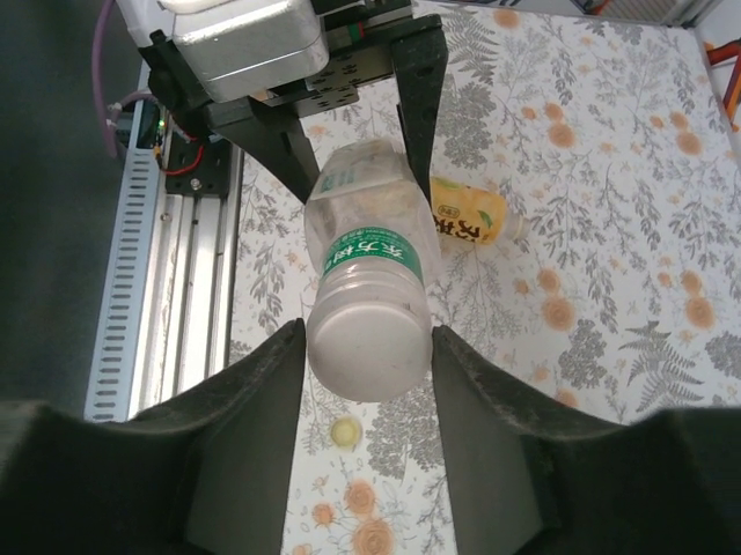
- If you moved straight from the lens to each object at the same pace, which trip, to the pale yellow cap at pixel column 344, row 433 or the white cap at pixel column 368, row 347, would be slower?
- The pale yellow cap.
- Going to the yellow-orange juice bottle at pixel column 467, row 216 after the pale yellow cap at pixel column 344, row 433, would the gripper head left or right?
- Right.
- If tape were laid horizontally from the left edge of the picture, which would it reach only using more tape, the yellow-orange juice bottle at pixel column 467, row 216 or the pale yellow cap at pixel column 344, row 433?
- The yellow-orange juice bottle.
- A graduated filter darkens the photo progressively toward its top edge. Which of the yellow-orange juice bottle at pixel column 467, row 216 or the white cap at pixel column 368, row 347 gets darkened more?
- The yellow-orange juice bottle.
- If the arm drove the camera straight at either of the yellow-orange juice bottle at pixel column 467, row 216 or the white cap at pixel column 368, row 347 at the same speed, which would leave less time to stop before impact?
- The white cap.
